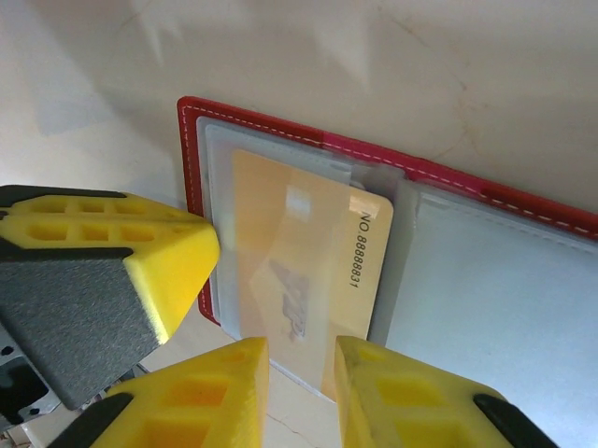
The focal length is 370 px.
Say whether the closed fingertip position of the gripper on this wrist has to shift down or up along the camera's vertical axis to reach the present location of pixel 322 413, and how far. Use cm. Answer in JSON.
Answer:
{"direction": "down", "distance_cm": 5.0}

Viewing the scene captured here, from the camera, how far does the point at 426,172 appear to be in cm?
8.7

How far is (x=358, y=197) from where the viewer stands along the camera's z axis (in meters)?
0.10

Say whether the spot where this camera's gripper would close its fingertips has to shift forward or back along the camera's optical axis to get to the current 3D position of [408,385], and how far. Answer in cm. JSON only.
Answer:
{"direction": "back", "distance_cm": 2.3}

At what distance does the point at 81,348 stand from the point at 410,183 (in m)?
0.10

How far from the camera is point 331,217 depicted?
4.19 inches

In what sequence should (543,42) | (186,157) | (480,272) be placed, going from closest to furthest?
(543,42)
(480,272)
(186,157)

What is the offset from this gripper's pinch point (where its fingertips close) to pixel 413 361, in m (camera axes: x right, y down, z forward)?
(0.023, -0.005, -0.018)

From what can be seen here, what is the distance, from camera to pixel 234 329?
6.56 inches

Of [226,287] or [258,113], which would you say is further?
[226,287]

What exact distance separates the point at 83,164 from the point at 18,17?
0.08m

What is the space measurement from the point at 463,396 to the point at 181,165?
128 mm

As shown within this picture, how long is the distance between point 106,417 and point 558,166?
9.2cm

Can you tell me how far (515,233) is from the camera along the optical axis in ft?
0.26

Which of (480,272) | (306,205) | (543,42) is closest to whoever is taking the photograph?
(543,42)

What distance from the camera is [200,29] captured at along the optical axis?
11.4 cm

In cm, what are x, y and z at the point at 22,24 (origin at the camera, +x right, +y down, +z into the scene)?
(-14.2, -10.3, 18.9)

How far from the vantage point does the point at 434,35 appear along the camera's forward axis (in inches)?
2.96

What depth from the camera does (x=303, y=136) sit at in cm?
10.5

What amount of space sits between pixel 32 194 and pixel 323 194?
0.10 m

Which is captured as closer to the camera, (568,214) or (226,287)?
(568,214)

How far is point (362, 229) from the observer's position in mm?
102

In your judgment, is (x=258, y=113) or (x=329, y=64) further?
(x=258, y=113)

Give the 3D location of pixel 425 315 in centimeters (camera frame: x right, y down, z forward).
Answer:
(3.5, 2.5, 9.9)

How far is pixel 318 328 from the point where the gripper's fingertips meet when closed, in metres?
0.04

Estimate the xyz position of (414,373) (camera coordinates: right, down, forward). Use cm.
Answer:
(2.3, 2.9, 7.1)
